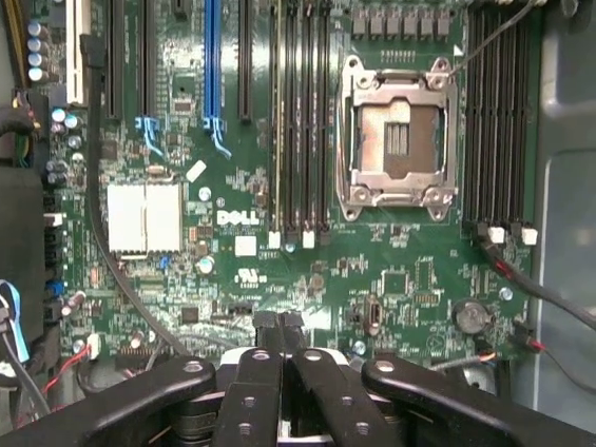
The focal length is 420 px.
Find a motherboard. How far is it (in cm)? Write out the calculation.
Position in the image: (308, 159)
Endpoints: (51, 151), (535, 151)
Apparent size = 535 - 51 = 484 px
Actual size ~ 30.9 cm
Depth = focal length * actual size / apparent size = 420 * 30.9 / 484 = 26.8 cm
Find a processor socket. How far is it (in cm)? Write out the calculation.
Position in the image: (396, 117)
Endpoints: (395, 205), (397, 69)
Apparent size = sqrt((397 - 395)**2 + (205 - 69)**2) = 136 px
Actual size ~ 8.4 cm
Depth = focal length * actual size / apparent size = 420 * 8.4 / 136 = 25.9 cm
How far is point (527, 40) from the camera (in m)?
0.258
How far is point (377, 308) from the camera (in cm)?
25.9
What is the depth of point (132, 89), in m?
0.260
